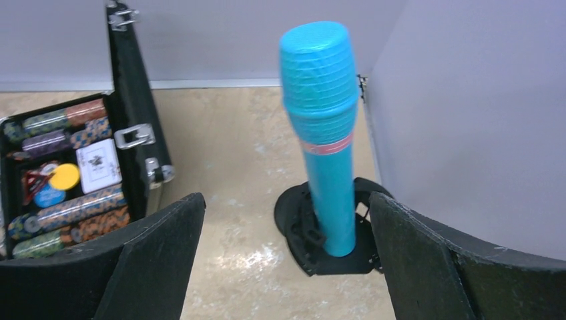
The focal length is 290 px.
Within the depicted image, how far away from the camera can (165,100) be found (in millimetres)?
620

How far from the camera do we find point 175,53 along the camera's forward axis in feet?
1.871

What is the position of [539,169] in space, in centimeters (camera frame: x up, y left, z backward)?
(-0.5, -23.9, -27.2)

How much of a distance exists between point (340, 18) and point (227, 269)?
495mm

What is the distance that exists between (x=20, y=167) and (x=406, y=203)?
0.709m

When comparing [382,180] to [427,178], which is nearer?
[427,178]

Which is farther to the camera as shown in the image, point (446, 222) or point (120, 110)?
point (120, 110)

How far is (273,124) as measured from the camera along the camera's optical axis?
61.7 centimetres

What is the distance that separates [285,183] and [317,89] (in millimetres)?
431

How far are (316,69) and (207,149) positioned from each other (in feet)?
1.570

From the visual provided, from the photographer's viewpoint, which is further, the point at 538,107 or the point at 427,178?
the point at 427,178

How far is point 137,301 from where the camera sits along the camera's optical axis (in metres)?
0.086

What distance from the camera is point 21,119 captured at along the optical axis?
54.0cm

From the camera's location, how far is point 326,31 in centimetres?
14.5

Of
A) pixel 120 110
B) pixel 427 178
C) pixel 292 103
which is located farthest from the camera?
pixel 120 110

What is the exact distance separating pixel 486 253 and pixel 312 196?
158 mm

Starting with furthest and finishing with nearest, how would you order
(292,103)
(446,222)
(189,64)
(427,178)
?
(189,64) > (427,178) > (446,222) > (292,103)

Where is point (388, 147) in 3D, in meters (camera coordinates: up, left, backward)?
(0.033, -0.205, -0.591)

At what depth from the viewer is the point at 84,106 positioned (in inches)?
21.73

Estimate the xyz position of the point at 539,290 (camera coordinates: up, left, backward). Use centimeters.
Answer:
(-2.2, -4.3, -4.9)

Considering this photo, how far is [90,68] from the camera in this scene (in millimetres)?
589

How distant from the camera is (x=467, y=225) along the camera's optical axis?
37.1 cm

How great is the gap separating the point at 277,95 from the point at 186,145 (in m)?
0.224
